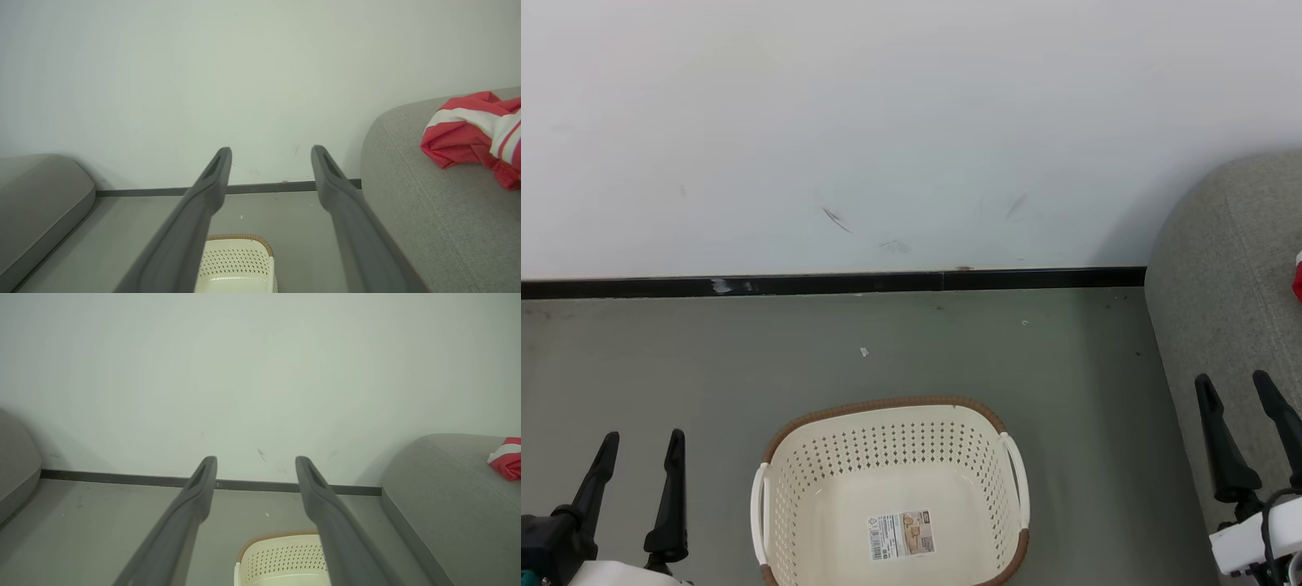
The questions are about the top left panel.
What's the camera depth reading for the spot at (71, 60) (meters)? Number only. 0.611
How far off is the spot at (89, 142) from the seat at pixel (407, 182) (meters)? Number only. 1.094
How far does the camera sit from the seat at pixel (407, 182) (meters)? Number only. 0.288
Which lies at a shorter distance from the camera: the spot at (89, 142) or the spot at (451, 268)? spot at (451, 268)
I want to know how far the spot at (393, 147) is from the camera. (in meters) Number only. 0.349
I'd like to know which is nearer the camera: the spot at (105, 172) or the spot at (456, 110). spot at (456, 110)
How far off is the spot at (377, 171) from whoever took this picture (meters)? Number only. 0.381
